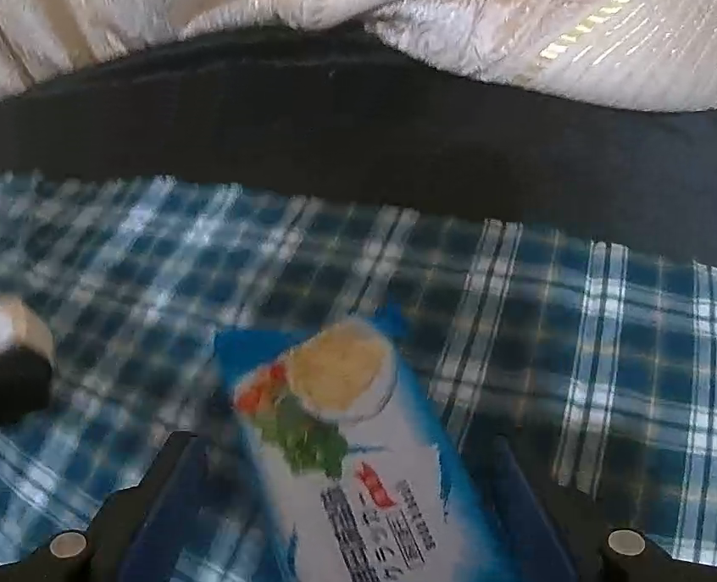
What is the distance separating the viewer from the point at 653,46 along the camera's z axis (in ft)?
0.597

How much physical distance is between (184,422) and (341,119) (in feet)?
0.510

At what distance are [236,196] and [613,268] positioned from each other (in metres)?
0.151

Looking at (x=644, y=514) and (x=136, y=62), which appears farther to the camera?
(x=136, y=62)

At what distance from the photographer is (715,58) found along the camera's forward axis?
0.526 feet

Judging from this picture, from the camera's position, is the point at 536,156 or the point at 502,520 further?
the point at 536,156

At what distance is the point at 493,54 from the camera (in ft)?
0.729

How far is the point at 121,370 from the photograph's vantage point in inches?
6.63

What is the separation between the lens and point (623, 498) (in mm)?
112

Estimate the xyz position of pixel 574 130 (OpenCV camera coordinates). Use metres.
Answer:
(0.093, -0.070, 0.205)

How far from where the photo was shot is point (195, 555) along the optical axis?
123 mm

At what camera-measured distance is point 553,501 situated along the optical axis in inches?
3.32

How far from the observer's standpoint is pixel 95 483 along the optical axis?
0.464 feet

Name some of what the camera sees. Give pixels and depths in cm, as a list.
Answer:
- blue snack packet (373,487): 10.8 cm

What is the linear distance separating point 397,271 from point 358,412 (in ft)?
0.214

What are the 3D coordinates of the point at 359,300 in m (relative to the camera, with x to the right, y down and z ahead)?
(0.000, 0.003, 0.169)

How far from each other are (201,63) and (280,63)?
5.8 centimetres

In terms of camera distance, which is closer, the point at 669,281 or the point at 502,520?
the point at 502,520
